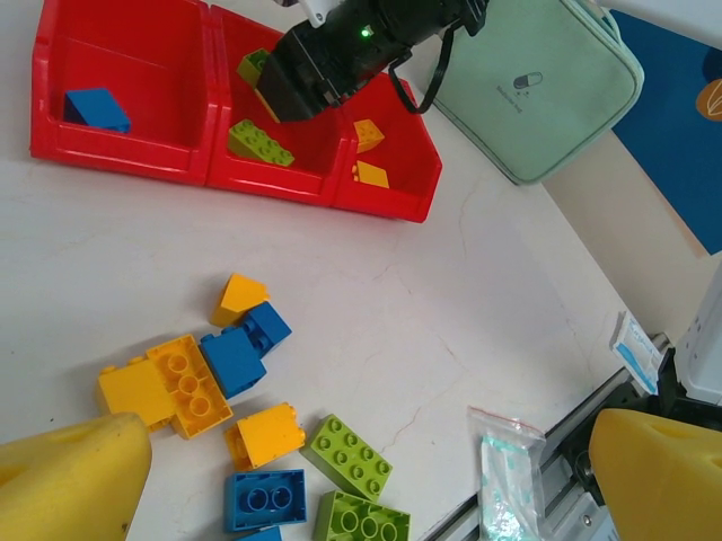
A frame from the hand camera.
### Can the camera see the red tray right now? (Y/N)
Y

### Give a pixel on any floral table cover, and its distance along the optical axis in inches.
I don't see the floral table cover anywhere in the frame.

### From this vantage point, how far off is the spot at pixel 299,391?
13.7 in

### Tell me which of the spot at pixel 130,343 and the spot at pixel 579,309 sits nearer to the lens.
the spot at pixel 130,343

